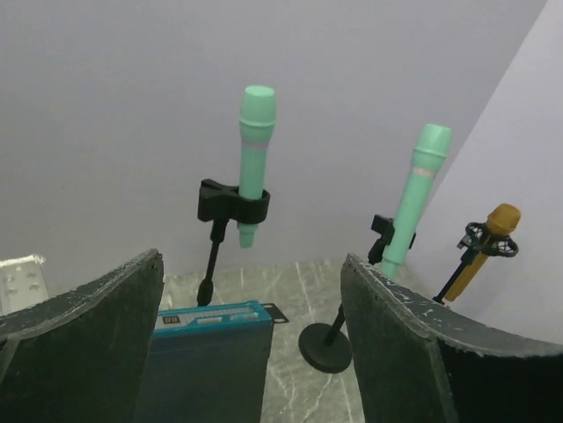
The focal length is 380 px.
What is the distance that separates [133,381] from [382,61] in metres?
0.736

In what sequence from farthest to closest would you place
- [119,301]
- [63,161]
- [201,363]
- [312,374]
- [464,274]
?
[464,274]
[312,374]
[63,161]
[201,363]
[119,301]

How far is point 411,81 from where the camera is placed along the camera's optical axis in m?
0.782

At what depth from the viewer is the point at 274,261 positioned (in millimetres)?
922

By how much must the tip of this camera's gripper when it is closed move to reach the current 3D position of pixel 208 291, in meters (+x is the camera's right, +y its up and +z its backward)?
(-0.107, -0.110, -0.462)

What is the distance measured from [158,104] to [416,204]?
1.385ft

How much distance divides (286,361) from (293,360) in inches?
0.59

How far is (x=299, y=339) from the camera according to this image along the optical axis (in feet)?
2.464

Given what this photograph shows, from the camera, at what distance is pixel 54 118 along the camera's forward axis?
1.796 ft

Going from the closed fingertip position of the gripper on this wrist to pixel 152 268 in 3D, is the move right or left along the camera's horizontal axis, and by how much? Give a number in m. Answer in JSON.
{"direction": "left", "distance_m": 0.033}

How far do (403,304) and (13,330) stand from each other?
0.275ft

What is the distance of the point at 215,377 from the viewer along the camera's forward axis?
0.373 meters

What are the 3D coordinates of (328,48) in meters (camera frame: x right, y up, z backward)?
(0.082, 0.283, -0.665)

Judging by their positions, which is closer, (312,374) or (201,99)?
(201,99)

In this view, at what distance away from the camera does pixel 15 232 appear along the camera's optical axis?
24.34 inches

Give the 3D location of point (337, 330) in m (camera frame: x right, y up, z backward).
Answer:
(0.106, -0.227, -0.725)

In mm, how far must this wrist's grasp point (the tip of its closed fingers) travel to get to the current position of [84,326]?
74

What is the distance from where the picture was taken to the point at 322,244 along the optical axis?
3.162ft

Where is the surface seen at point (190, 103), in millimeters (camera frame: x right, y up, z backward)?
(-150, 178, -621)

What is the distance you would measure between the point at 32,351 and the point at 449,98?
933mm

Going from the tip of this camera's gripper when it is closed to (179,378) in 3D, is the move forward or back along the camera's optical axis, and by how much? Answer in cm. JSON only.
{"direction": "forward", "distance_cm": 20.7}

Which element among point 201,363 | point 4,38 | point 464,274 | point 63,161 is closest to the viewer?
point 201,363

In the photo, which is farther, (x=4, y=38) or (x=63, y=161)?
(x=63, y=161)

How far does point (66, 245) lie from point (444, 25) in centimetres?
82.0

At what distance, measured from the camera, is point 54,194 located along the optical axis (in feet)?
2.004

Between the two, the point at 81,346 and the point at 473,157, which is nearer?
the point at 81,346

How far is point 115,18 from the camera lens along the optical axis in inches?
20.02
